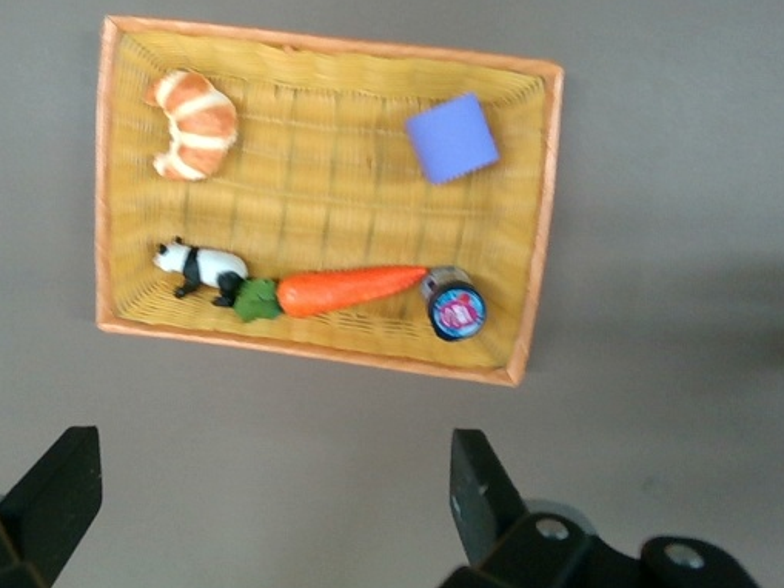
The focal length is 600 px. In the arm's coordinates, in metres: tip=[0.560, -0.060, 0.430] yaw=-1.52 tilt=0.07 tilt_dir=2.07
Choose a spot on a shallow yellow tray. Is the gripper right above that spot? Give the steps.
Shallow yellow tray: at (319, 187)
Spot straight below the gripper: (332, 249)
Offset right in the picture: about -0.011 m
Offset up in the picture: about 0.062 m
Picture right, in the arm's axes = (cos(yaw), sin(yaw)) = (cos(-1.52), sin(-1.52)) = (0.051, -0.999)
Picture up, in the arm's axes = (-sin(yaw), cos(yaw)) = (0.999, 0.051)
Move = offset right * picture right + offset up * picture up = -0.011 * (0.051, -0.999) + 0.062 * (0.999, 0.051) = (0.061, 0.014) m
Target = tip + move = (0.560, -0.060) + (0.061, 0.014) = (0.621, -0.046) m
Distance to move = sqrt(0.061^2 + 0.014^2) = 0.063 m
Lined up (within 0.02 m)? 0.063 >= 0.02, so no
